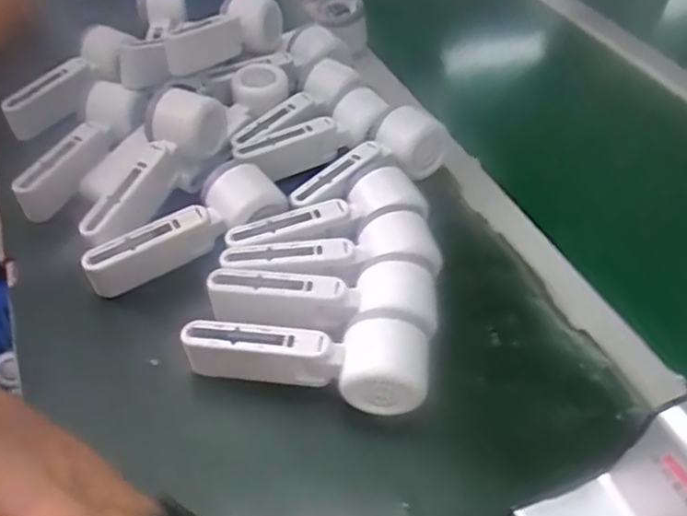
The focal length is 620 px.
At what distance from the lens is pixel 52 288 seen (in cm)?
47.2

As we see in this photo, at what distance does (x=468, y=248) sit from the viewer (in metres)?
0.518

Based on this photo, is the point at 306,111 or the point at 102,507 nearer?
the point at 102,507

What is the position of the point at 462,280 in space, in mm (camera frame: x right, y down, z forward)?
(95, 18, 494)

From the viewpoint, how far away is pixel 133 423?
1.401 ft

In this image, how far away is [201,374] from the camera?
1.425 ft

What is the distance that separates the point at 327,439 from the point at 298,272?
123mm

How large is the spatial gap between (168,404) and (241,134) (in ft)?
0.832

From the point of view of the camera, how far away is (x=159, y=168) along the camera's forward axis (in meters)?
0.500

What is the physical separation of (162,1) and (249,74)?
117 mm

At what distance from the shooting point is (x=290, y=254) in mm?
469

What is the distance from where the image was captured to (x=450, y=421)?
41.9 cm

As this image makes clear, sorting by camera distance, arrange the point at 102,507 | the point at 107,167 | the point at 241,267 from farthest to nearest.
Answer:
the point at 107,167 > the point at 241,267 > the point at 102,507

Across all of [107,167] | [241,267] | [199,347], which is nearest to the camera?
[199,347]

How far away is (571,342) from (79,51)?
515mm

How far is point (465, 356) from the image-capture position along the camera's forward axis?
1.478 ft

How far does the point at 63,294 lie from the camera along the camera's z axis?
1.542 ft

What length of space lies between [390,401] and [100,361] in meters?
0.214

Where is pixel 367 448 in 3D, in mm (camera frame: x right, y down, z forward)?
(16, 128, 410)

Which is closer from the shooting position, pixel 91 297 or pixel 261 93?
pixel 91 297

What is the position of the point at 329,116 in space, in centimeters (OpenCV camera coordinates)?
(-1.3, -13.0, 57.5)

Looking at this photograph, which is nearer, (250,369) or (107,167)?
(250,369)

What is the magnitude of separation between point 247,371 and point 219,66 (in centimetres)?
33.3
